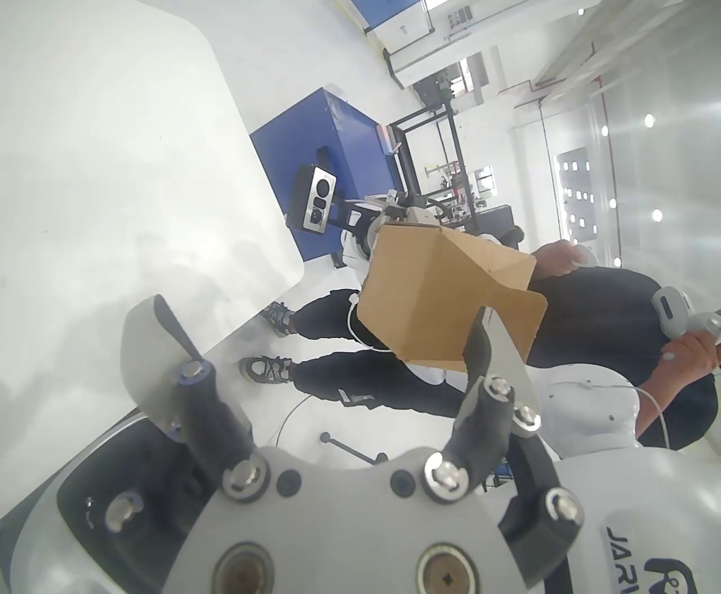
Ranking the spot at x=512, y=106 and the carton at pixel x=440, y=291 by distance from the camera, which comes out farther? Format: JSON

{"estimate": "spot at x=512, y=106"}

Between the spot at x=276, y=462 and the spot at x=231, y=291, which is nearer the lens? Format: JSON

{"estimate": "spot at x=276, y=462"}

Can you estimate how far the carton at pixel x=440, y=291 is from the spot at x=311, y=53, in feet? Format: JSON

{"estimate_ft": 11.5}

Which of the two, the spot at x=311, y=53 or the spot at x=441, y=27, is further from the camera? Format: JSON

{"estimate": "spot at x=441, y=27"}

